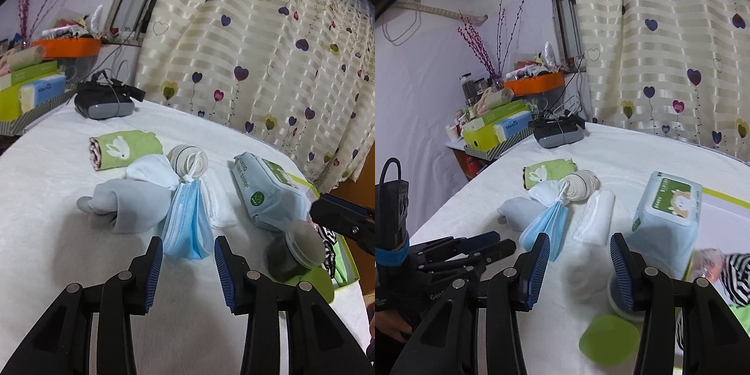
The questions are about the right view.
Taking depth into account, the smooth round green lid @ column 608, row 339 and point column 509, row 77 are 965 mm apart.
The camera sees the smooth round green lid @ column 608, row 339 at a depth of 103 mm.
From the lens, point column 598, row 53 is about 473 mm away.
